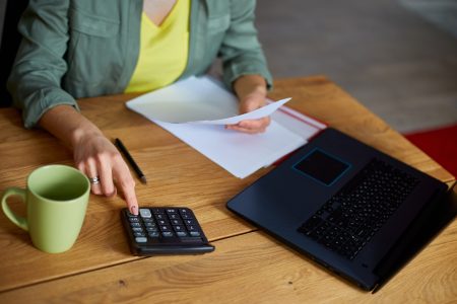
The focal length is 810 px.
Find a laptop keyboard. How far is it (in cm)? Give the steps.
Position in the image: (360, 209)
Edge pixels: (319, 242), (405, 172)
Span in pixels = √((405 - 319)² + (242 - 172)²) = 111 px
Actual span ≈ 18.1 cm
Distance from the camera = focal length × actual span / span in pixels = 810 × 18.1 / 111 = 132.1 cm
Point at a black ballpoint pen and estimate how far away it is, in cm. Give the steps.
Position in the image: (130, 160)
Edge pixels: (116, 139), (146, 182)
Span in pixels = √((146 - 116)² + (182 - 139)²) = 52 px
Actual span ≈ 8.9 cm
Distance from the camera = focal length × actual span / span in pixels = 810 × 8.9 / 52 = 138.6 cm
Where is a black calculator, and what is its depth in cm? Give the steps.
Position in the image: (165, 231)
Edge pixels: (123, 224), (213, 246)
Span in pixels = √((213 - 123)² + (246 - 224)²) = 93 px
Actual span ≈ 13.7 cm
Distance from the camera = focal length × actual span / span in pixels = 810 × 13.7 / 93 = 119.3 cm
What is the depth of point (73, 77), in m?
1.510
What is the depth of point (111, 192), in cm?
124.8
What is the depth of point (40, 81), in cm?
139.1
